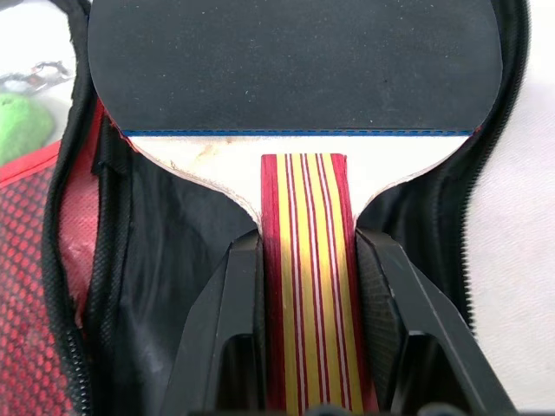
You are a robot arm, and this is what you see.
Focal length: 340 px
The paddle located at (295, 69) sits 11.2 cm from the camera.
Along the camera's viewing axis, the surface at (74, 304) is 12.1 cm out.
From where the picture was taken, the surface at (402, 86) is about 11.2 cm away.
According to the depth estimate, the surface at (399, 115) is 10.9 cm from the camera.
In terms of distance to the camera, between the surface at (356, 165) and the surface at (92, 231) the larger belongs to the surface at (92, 231).
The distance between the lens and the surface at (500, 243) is 12.3 cm.
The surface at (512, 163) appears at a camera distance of 13.3 cm.
